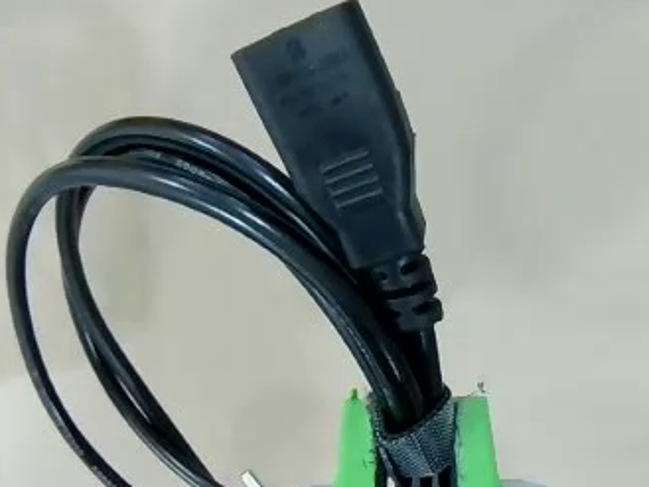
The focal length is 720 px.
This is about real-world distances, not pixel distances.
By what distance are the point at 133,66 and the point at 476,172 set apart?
0.595 feet

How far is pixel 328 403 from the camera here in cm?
34.6

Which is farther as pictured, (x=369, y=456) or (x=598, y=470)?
(x=598, y=470)

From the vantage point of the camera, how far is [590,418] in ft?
1.045

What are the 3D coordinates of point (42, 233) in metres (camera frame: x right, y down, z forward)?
(-0.156, -0.006, 0.374)

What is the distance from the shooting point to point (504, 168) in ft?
1.042

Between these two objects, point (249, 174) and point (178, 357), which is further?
point (178, 357)

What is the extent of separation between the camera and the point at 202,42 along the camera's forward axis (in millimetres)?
344

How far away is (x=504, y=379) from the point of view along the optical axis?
1.070ft

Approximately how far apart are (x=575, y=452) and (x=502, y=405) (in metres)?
0.044

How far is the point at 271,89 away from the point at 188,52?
9.28 inches

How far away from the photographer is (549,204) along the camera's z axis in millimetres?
315

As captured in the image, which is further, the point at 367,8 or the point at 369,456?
the point at 367,8

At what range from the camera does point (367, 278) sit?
0.139 meters

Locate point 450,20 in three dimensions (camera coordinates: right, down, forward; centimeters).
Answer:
(5.7, -10.4, 31.7)

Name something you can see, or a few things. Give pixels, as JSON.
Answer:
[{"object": "coiled cable", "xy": [338, 150]}]

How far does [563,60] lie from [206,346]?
0.222 meters

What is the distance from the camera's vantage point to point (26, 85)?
369mm
